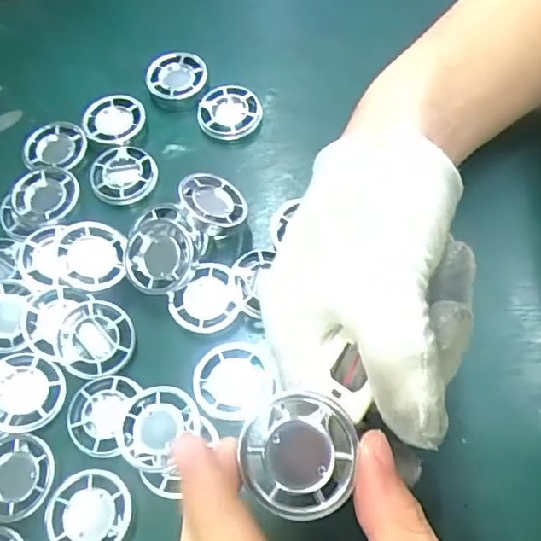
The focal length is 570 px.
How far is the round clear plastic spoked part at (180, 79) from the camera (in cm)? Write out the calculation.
Endpoints: (145, 75), (208, 75)
True size ≈ 4.1 cm
Apparent size = 208 − 145 = 63 px
Depth = focal length × true size / apparent size = 570 × 4.1 / 63 = 37.1 cm
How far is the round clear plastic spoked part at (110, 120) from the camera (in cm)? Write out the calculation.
Endpoints: (82, 119), (146, 119)
True size ≈ 4.0 cm
Apparent size = 146 − 82 = 64 px
Depth = focal length × true size / apparent size = 570 × 4.0 / 64 = 35.6 cm
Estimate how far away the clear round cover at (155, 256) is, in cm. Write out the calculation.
Endpoints: (159, 219), (159, 295)
True size ≈ 4.0 cm
Apparent size = 295 − 219 = 76 px
Depth = focal length × true size / apparent size = 570 × 4.0 / 76 = 30.0 cm
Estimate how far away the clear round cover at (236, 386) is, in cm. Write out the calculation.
Endpoints: (192, 385), (280, 385)
True size ≈ 4.3 cm
Apparent size = 280 − 192 = 88 px
Depth = focal length × true size / apparent size = 570 × 4.3 / 88 = 27.9 cm
